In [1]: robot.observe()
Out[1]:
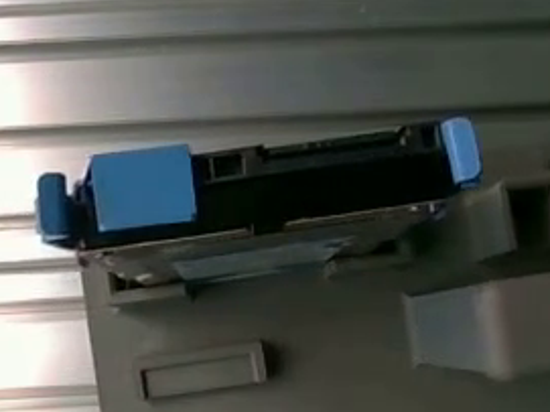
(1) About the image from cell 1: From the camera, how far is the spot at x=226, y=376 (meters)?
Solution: Roughly 0.342 m.
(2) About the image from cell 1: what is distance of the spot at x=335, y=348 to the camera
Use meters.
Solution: Roughly 0.355 m.
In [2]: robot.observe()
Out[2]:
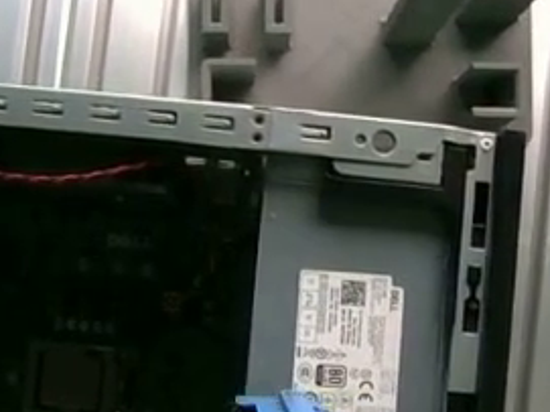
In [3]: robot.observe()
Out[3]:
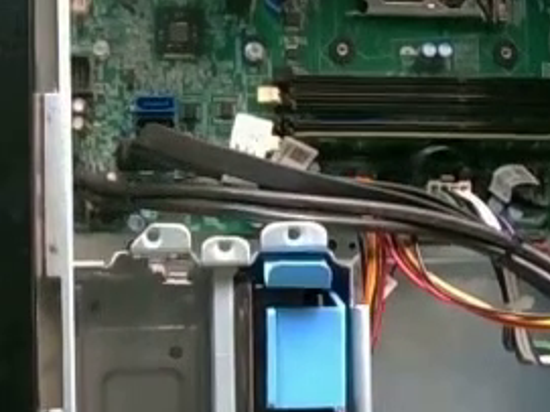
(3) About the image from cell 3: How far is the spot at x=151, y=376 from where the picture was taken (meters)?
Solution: Roughly 0.350 m.
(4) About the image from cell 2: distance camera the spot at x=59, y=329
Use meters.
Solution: Roughly 0.450 m.
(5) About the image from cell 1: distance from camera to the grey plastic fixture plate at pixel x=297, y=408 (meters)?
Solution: Roughly 0.349 m.
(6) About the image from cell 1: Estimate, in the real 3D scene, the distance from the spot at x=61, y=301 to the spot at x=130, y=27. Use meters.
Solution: Roughly 0.130 m.
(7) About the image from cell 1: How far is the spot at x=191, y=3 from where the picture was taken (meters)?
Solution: Roughly 0.382 m.
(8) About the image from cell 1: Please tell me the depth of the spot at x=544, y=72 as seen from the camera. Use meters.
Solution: Roughly 0.386 m.
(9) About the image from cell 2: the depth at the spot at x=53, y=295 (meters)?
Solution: Roughly 0.453 m.
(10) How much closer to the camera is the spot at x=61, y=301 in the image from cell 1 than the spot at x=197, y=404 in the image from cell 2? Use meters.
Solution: 0.093 m.
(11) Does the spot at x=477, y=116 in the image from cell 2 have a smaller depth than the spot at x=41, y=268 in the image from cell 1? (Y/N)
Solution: N.
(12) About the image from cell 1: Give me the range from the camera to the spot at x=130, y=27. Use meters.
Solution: Roughly 0.379 m.
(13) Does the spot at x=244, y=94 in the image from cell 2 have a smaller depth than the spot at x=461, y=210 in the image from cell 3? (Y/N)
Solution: N.
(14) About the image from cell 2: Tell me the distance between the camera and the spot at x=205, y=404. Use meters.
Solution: Roughly 0.453 m.
